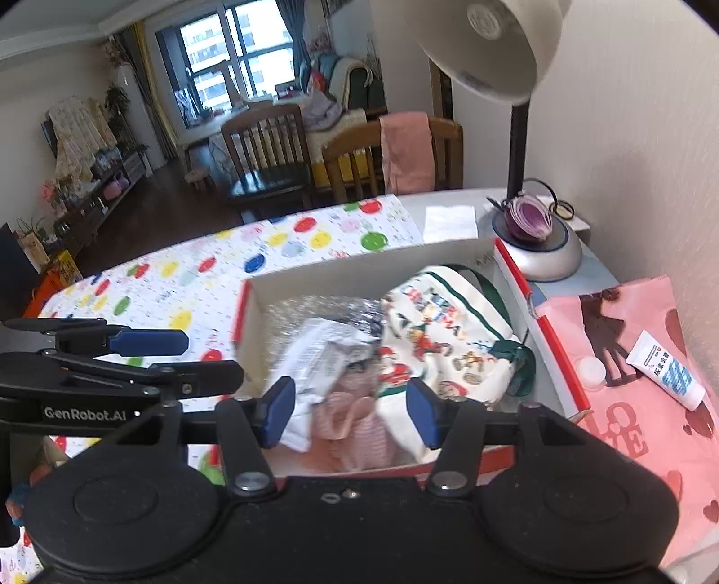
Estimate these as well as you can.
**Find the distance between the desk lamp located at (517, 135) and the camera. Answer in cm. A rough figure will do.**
38

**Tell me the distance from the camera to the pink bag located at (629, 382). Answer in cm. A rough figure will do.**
27

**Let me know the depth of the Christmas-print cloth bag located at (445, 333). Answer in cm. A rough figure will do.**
26

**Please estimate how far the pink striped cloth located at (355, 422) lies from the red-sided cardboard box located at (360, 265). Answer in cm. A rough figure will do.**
17

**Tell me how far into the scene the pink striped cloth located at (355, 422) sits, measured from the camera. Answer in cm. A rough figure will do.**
23

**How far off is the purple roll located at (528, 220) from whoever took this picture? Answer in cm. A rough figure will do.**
39

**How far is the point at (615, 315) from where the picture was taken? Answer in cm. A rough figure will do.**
31

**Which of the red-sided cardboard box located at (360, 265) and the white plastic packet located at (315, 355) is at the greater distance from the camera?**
red-sided cardboard box

